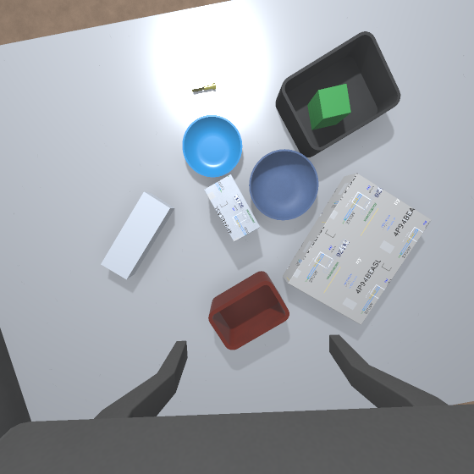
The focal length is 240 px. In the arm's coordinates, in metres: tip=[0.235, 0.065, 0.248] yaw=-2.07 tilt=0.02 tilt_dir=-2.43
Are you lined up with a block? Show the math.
Block: pixel (137, 235)
Where the gripper would land: (239, 244)
Gap right in the image ≈ -0.175 m
Gap up in the image ≈ 0.029 m
Image right, in the arm's axes = (cos(yaw), sin(yaw)) = (cos(-2.07), sin(-2.07)) = (-0.479, -0.878)
Image up, in the arm's axes = (-sin(yaw), cos(yaw)) = (0.878, -0.479)
Move = gap right · image right + gap up · image up = -0.175 · (-0.479, -0.878) + 0.029 · (0.878, -0.479) = (0.109, 0.140) m
Goal = tip + move = (0.235, 0.065) + (0.109, 0.140) = (0.344, 0.205) m
Length of the move = √(0.109² + 0.140²) = 0.177 m
Lined up (within 0.02 m)? 0.177 ≥ 0.02, so no
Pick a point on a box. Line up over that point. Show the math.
Box: pixel (232, 207)
Where the gripper would land: (239, 244)
Gap right in the image ≈ -0.010 m
Gap up in the image ≈ 0.069 m
Image right, in the arm's axes = (cos(yaw), sin(yaw)) = (cos(-2.07), sin(-2.07)) = (-0.479, -0.878)
Image up, in the arm's axes = (-sin(yaw), cos(yaw)) = (0.878, -0.479)
Move = gap right · image right + gap up · image up = -0.010 · (-0.479, -0.878) + 0.069 · (0.878, -0.479) = (0.065, -0.024) m
Goal = tip + move = (0.235, 0.065) + (0.065, -0.024) = (0.300, 0.041) m
Length of the move = √(0.065² + (-0.024)²) = 0.069 m
Already lined up (within 0.02 m)? 0.069 ≥ 0.02, so no
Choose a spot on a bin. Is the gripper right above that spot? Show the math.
Bin: pixel (247, 311)
Where the gripper would land: (239, 244)
Gap right in the image ≈ 0.010 m
Gap up in the image ≈ -0.131 m
Image right, in the arm's axes = (cos(yaw), sin(yaw)) = (cos(-2.07), sin(-2.07)) = (-0.479, -0.878)
Image up, in the arm's axes = (-sin(yaw), cos(yaw)) = (0.878, -0.479)
Move = gap right · image right + gap up · image up = 0.010 · (-0.479, -0.878) + (-0.131) · (0.878, -0.479) = (-0.120, 0.054) m
Goal = tip + move = (0.235, 0.065) + (-0.120, 0.054) = (0.115, 0.119) m
Length of the move = √((-0.120)² + 0.054²) = 0.132 m
Lined up (within 0.02 m)? 0.132 ≥ 0.02, so no
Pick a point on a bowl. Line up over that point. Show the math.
Bowl: pixel (283, 184)
Where the gripper would land: (239, 244)
Gap right in the image ≈ 0.086 m
Gap up in the image ≈ 0.106 m
Image right, in the arm's axes = (cos(yaw), sin(yaw)) = (cos(-2.07), sin(-2.07)) = (-0.479, -0.878)
Image up, in the arm's axes = (-sin(yaw), cos(yaw)) = (0.878, -0.479)
Move = gap right · image right + gap up · image up = 0.086 · (-0.479, -0.878) + 0.106 · (0.878, -0.479) = (0.052, -0.126) m
Goal = tip + move = (0.235, 0.065) + (0.052, -0.126) = (0.287, -0.061) m
Length of the move = √(0.052² + (-0.126)²) = 0.136 m
Already lined up (within 0.02 m)? 0.136 ≥ 0.02, so no
